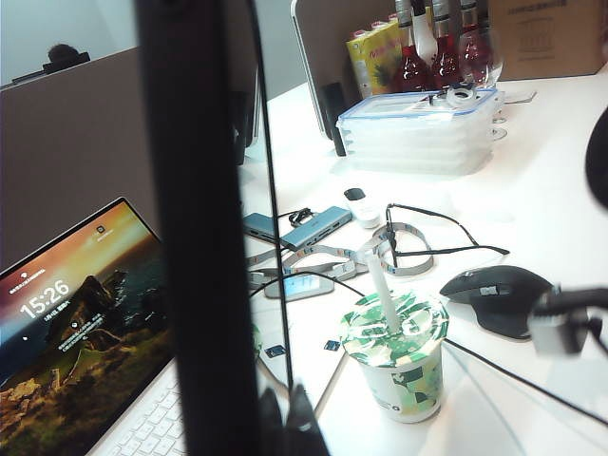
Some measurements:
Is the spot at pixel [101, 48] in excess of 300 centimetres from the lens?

yes

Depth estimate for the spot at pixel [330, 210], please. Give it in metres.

It's 0.741 metres away.

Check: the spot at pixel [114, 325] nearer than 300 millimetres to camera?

no

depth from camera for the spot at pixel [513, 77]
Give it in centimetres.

112.9 centimetres, roughly.

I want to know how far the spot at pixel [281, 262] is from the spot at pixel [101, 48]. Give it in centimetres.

About 440.7 centimetres, straight-line.

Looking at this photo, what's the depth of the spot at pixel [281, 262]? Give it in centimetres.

Somewhere near 64.7 centimetres.

